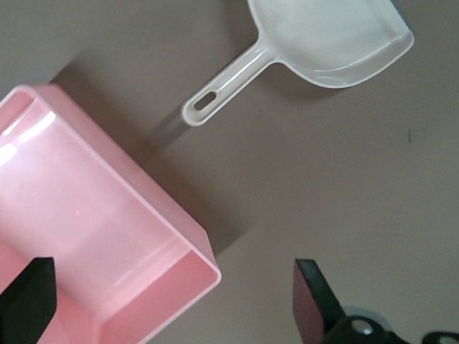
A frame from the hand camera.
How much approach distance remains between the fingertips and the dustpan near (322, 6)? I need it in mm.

360 mm

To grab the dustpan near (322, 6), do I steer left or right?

Right

